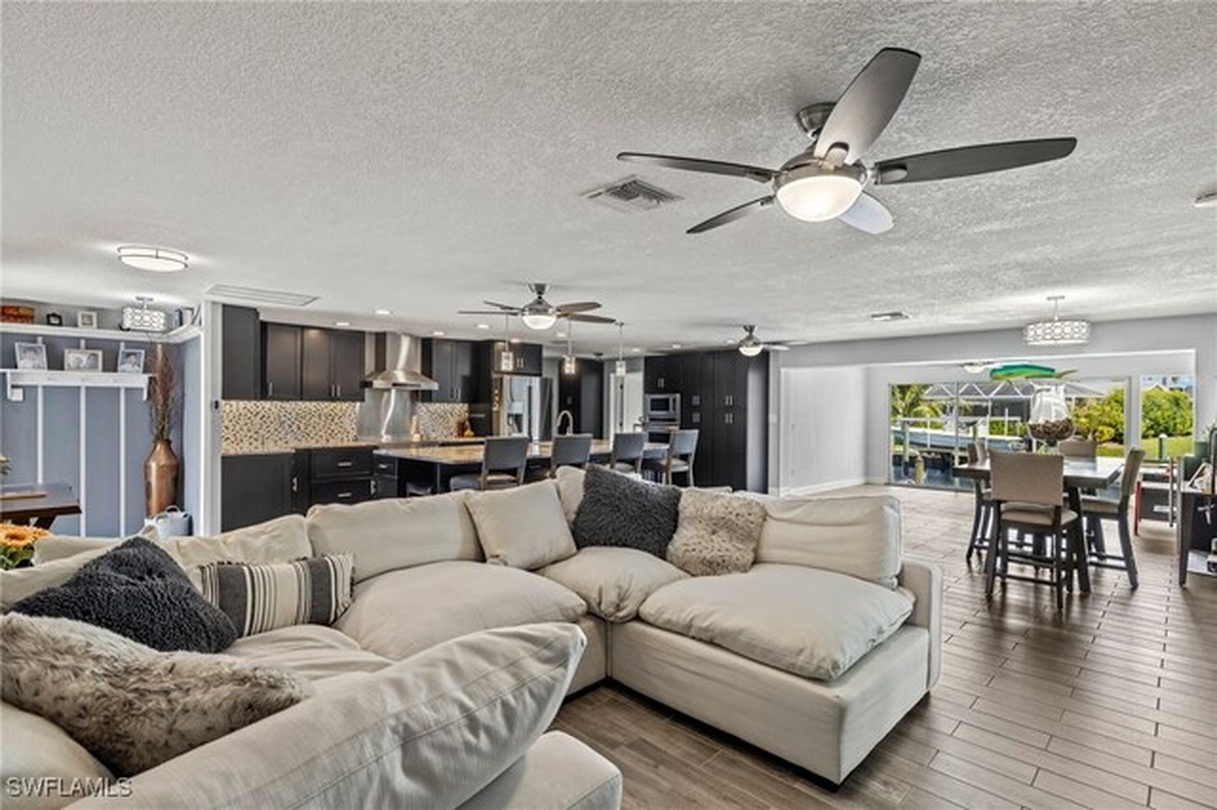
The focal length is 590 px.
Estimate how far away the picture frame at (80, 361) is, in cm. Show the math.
Endpoints: (63, 359), (102, 361)
Real size ≈ 37.4 cm
Size in the image = √((102 − 63)² + (361 − 359)²) = 39 px
Distance = focal length × real size / size in the image = 590 × 37.4 / 39 = 565.8 cm
